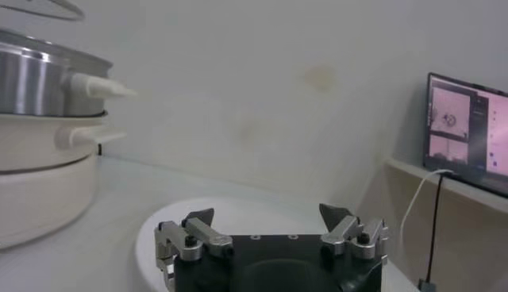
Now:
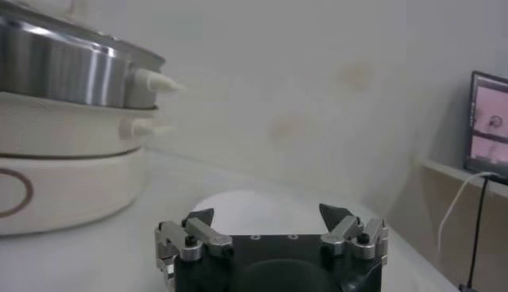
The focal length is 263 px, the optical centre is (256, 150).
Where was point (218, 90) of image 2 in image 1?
[183, 94]
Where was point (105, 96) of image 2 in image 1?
[40, 104]
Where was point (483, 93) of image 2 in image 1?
[438, 93]
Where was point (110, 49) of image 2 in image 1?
[44, 54]
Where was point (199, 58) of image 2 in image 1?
[162, 61]
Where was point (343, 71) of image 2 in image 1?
[307, 73]
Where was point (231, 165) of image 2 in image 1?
[198, 170]
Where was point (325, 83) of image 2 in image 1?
[291, 86]
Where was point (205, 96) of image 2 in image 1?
[169, 100]
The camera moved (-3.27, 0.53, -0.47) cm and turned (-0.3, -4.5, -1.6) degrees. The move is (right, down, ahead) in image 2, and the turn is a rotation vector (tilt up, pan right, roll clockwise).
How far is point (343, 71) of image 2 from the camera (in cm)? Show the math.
In image 1: (307, 73)
Lens distortion: small
With the camera's turn undone = (307, 73) rotated by (0.3, 4.5, 1.6) degrees = (331, 72)
Disparity in x = 331 - 343 = -12 px
Pixels from centre = 331 - 256 = 75 px
Depth = (focal length * move right - pixels from centre * move ahead) / disparity = (263 * (-3.27) - 75 * (-0.47)) / (-12) = (-860.01 - (-35.25)) / (-12) = -824.76 / (-12) = 68.7 cm
